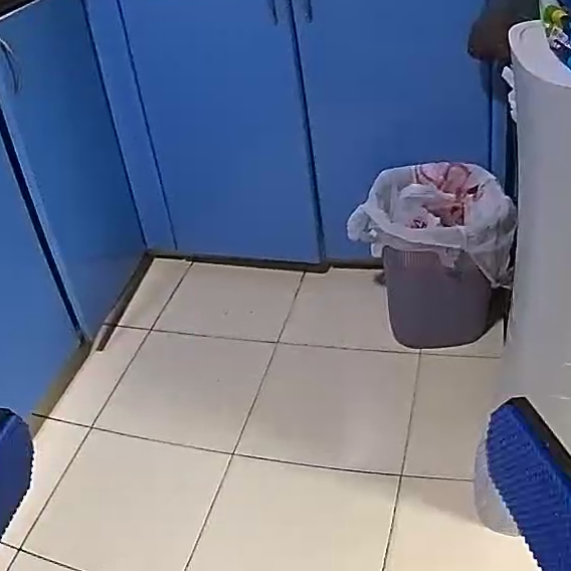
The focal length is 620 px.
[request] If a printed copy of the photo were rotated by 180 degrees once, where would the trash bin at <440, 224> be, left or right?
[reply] left
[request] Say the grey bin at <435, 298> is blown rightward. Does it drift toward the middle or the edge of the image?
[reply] the edge
